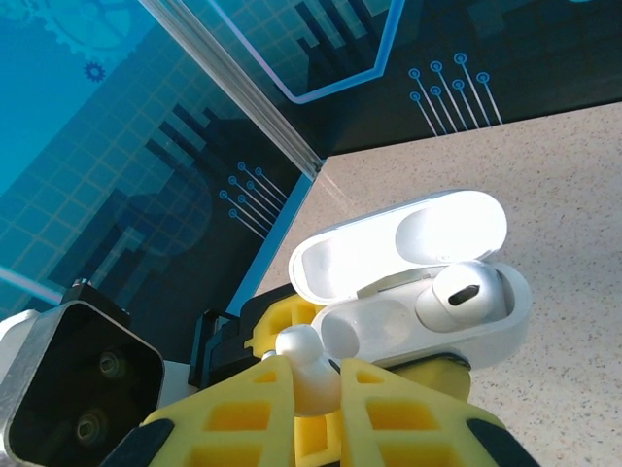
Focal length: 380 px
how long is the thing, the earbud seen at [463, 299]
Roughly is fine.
1 in
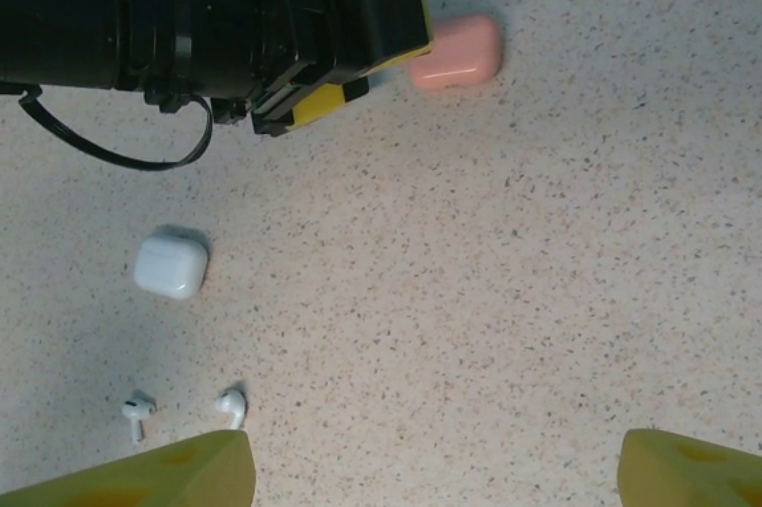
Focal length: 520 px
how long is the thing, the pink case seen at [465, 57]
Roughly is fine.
2 in
